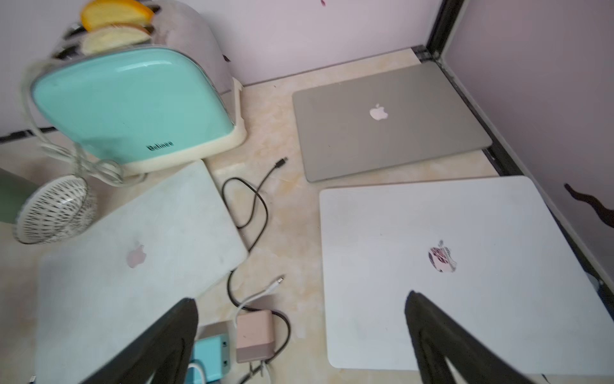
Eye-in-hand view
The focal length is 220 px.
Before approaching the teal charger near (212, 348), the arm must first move 0.108 metres to the left and 0.192 metres down.
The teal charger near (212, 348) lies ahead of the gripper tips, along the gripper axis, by 0.087 metres.
